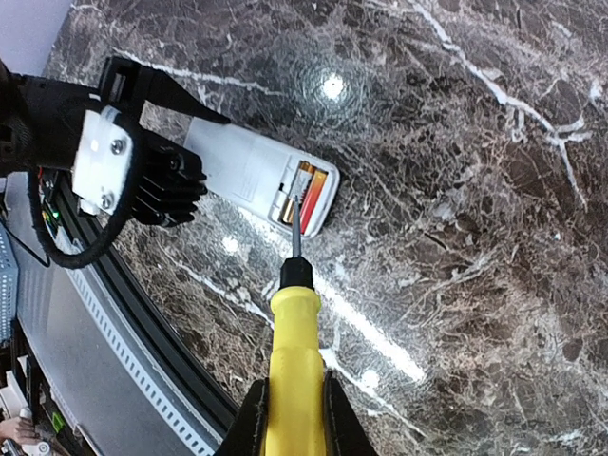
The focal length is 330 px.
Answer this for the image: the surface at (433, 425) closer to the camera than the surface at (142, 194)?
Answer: No.
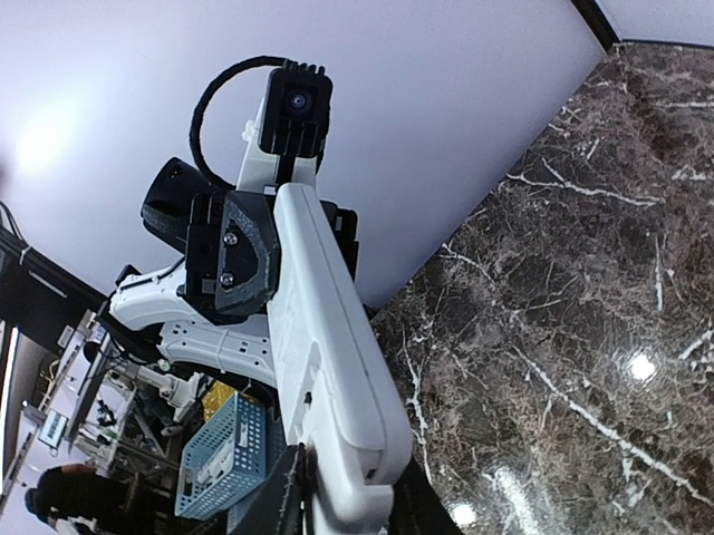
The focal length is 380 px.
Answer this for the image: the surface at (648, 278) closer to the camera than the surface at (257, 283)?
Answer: No.
